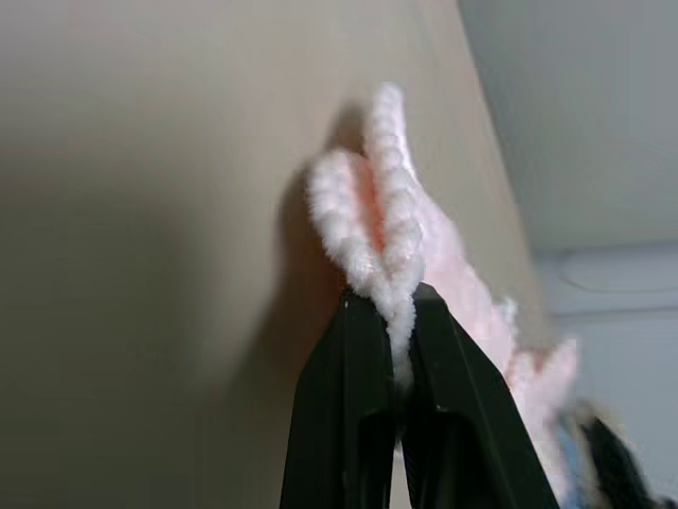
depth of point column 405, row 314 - 7.3 cm.
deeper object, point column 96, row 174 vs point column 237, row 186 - Point column 237, row 186.
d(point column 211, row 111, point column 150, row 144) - 1.8 cm.
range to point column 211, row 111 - 9.0 cm.
